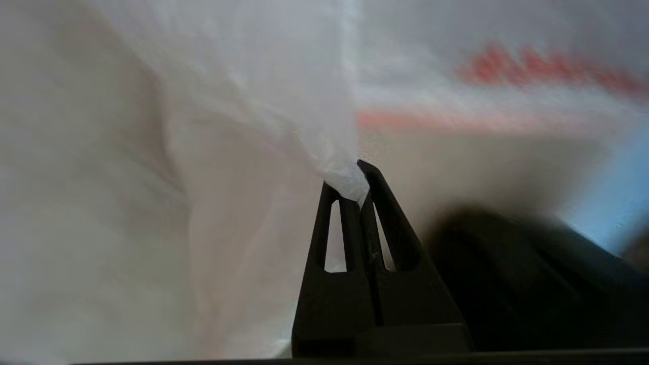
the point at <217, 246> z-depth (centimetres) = 34
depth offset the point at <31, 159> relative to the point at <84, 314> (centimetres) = -10
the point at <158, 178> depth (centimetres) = 26
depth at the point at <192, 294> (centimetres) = 37
